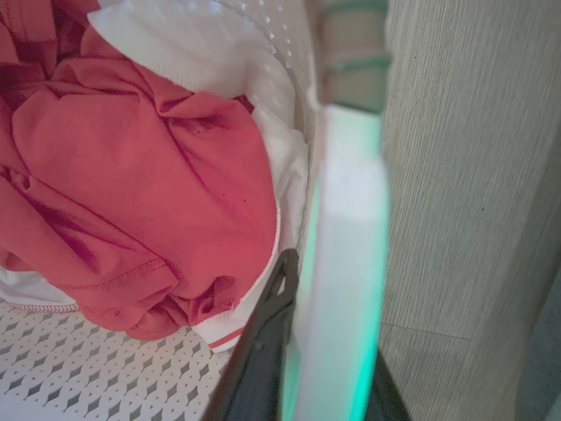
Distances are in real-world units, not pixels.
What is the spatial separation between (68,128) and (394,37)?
9.05 inches

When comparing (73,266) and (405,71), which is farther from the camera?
(405,71)

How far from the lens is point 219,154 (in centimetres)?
16.4

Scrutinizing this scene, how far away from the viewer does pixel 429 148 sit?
0.718 ft

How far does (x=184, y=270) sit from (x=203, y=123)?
8.8 centimetres

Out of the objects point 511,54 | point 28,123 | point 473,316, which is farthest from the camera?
point 473,316

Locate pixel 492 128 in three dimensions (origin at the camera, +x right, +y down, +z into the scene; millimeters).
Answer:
(163, -63, 204)

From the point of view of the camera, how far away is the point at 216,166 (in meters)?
0.166

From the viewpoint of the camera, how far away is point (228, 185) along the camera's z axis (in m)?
0.167

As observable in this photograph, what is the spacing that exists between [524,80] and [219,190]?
0.233m

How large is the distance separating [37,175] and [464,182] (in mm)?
285

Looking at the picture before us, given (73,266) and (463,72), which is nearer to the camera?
(73,266)

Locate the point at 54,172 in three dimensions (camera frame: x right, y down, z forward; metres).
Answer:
(-0.124, -0.021, 0.165)

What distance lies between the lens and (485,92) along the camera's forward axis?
0.659 feet

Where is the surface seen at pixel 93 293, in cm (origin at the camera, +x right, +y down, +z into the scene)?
(-10.4, 4.6, 16.7)

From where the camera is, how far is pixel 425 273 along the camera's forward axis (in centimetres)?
23.6

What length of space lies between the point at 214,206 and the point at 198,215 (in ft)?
0.038

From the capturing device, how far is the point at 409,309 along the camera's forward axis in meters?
0.245

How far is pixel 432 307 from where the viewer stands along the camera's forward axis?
24.0 centimetres

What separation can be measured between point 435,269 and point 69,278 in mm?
256

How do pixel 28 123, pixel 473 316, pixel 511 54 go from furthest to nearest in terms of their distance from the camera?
pixel 473 316 → pixel 511 54 → pixel 28 123

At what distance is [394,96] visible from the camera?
0.730 ft
